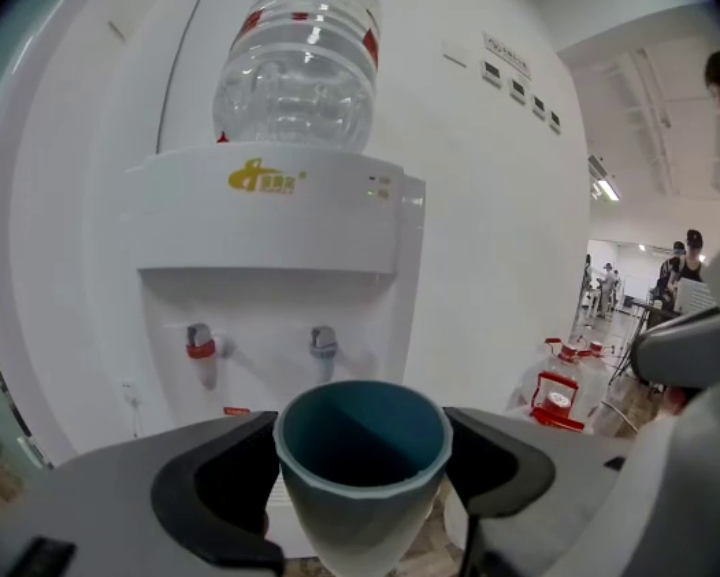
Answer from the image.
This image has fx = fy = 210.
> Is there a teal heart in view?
nope
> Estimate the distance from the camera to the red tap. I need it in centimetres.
15.0cm
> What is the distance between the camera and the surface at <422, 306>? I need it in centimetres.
54.6cm
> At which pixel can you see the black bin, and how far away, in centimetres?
no black bin visible
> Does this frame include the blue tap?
yep
